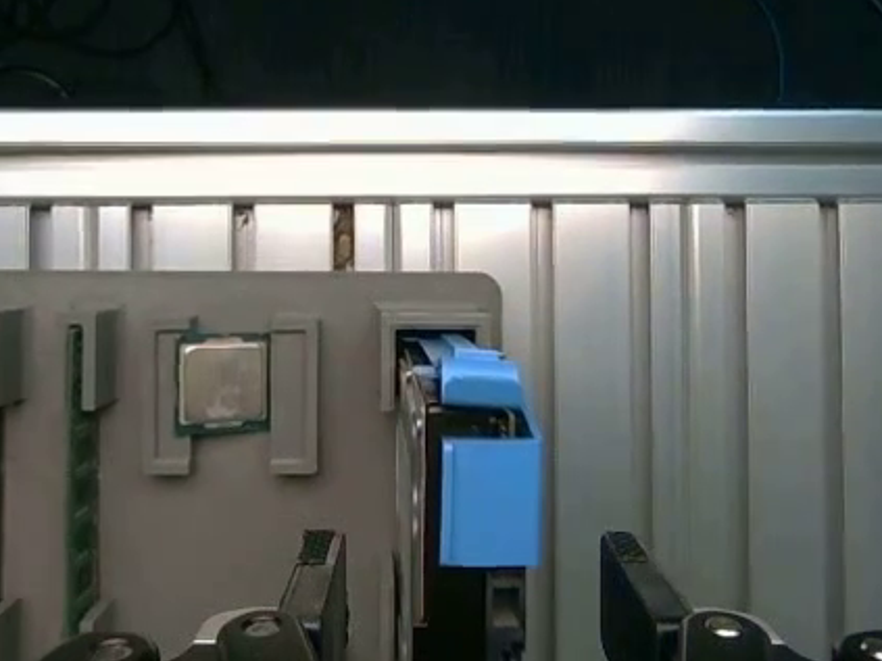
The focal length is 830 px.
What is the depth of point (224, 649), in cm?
10.0
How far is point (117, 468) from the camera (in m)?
0.314
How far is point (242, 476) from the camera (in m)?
0.316
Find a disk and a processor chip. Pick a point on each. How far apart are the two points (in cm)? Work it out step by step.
Disk: pixel (472, 451), depth ≈ 16.9 cm
Processor chip: pixel (224, 384), depth ≈ 30.8 cm
Difference across the image ≈ 8.6 cm
Depth difference = 30.8 - 16.9 = 13.9 cm
Straight-line distance = √(difference across the image² + depth difference²) = √(8.6² + 13.9²) = 16.3 cm
